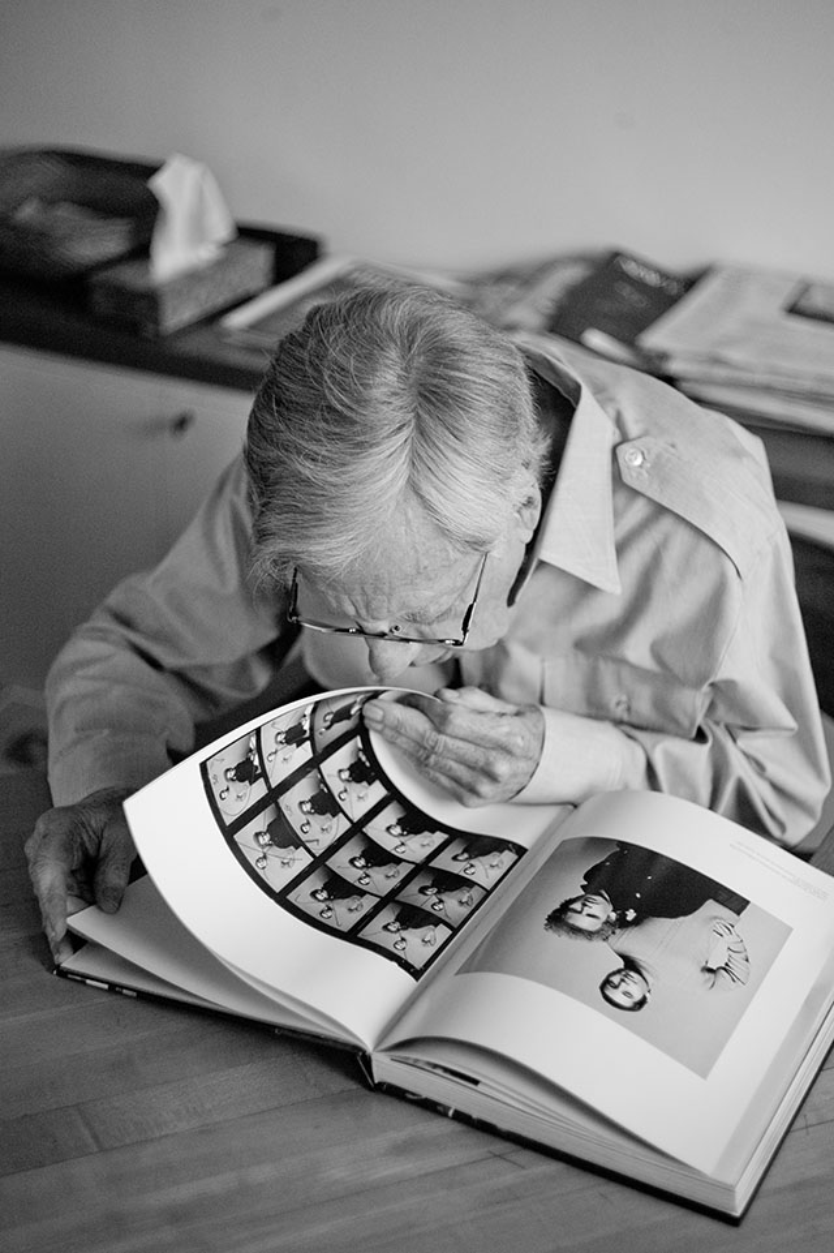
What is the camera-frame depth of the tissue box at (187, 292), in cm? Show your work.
Edge pixels: (90, 311), (273, 273)
True size parallel to the image plane ≈ 27.3 cm
Size in the image = √((273 − 90)² + (311 − 273)²) = 187 px
Focal length ≈ 1360 px
Distance from the camera = focal length × true size / size in the image = 1360 × 27.3 / 187 = 198.5 cm
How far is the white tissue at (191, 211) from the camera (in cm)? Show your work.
Edge pixels: (178, 154), (178, 276)
True size parallel to the image plane ≈ 19.1 cm
Size in the image = 276 − 154 = 122 px
Distance from the camera = focal length × true size / size in the image = 1360 × 19.1 / 122 = 212.9 cm
